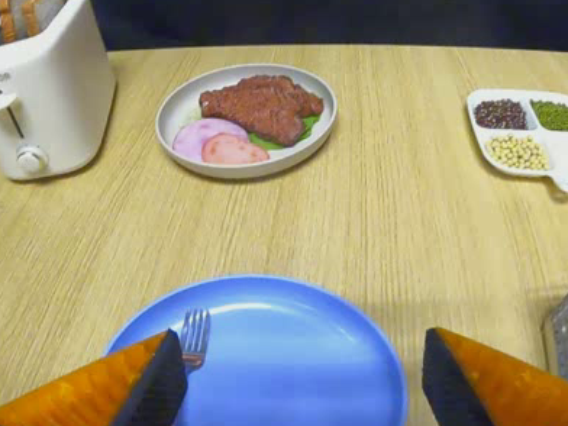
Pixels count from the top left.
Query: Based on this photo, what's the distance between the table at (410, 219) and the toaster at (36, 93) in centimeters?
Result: Around 36 cm.
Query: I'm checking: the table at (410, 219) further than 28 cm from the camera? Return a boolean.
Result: True
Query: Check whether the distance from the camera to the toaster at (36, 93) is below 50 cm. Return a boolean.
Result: True
